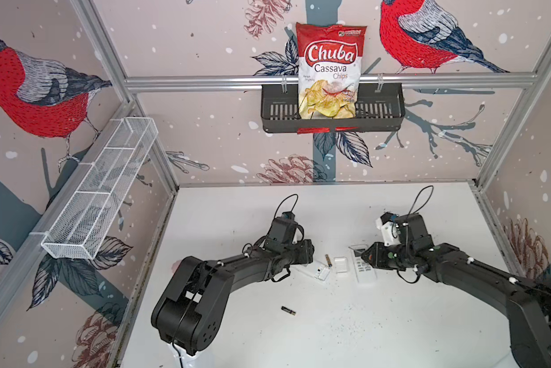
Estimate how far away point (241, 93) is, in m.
0.999
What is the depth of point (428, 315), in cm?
89.5
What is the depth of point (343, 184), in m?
1.266
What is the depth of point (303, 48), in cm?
83.6
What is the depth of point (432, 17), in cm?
85.5
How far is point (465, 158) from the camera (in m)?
1.200
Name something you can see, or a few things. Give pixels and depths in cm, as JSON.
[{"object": "white battery cover", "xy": [340, 264], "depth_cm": 101.3}, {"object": "red cassava chips bag", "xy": [330, 57], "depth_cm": 84.4}, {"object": "white wire mesh shelf", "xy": [96, 192], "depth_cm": 78.5}]
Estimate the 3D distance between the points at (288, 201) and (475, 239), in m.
0.738
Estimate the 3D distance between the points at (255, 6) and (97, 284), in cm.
83.6
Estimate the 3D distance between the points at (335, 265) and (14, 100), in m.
0.848
